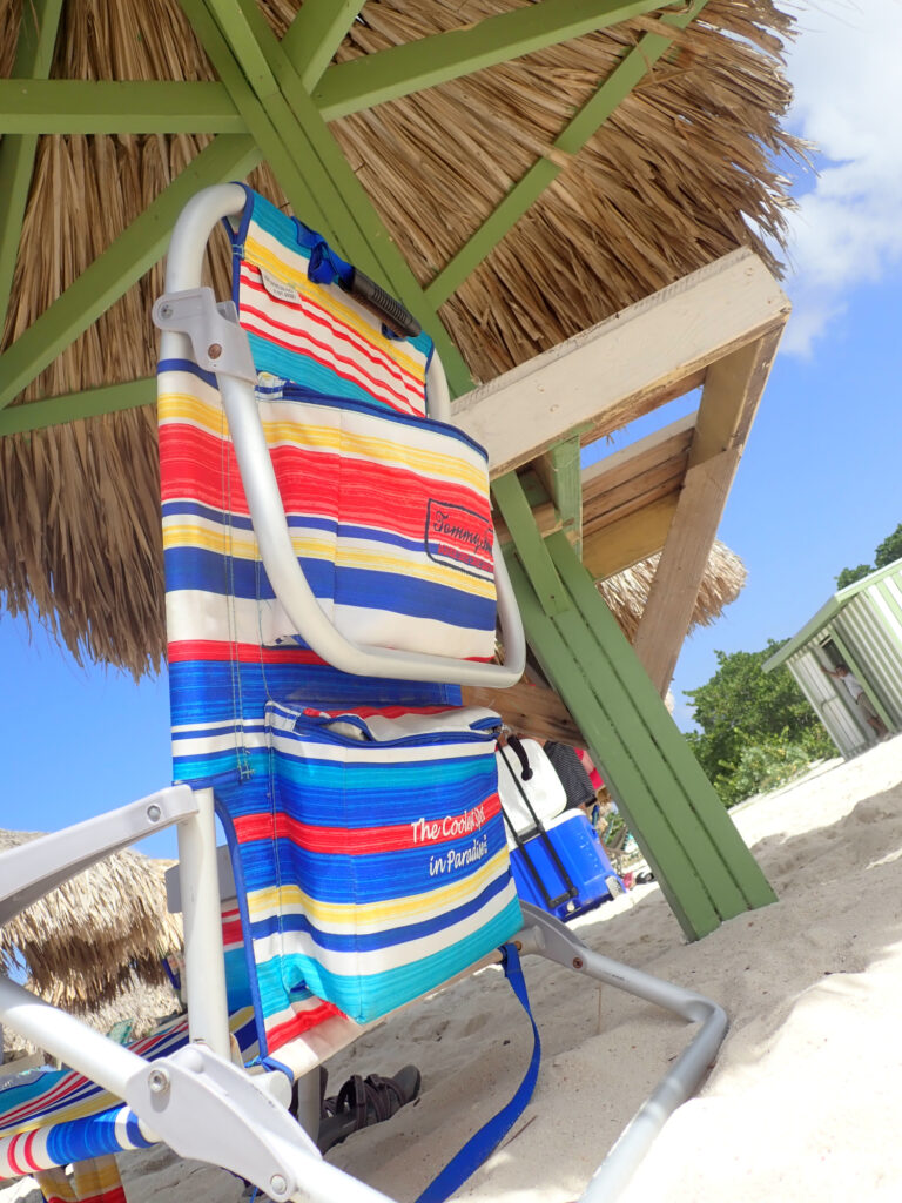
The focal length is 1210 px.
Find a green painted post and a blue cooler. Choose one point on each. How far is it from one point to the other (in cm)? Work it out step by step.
Green painted post: at (638, 744), depth ≈ 199.4 cm
Blue cooler: at (564, 867), depth ≈ 409.7 cm
Gap across the image ≈ 66.9 cm
Depth gap = 409.7 - 199.4 = 210.3 cm
Distance = sqrt(gap across the image^2 + depth gap^2) = sqrt(66.9^2 + 210.3^2) = 220.7 cm
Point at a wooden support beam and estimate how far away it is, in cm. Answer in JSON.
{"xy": [702, 504], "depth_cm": 244.1}
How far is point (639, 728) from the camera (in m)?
2.003
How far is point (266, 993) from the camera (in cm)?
113.1
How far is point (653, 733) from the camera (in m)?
2.002
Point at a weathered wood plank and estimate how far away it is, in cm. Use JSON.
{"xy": [624, 362], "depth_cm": 175.1}
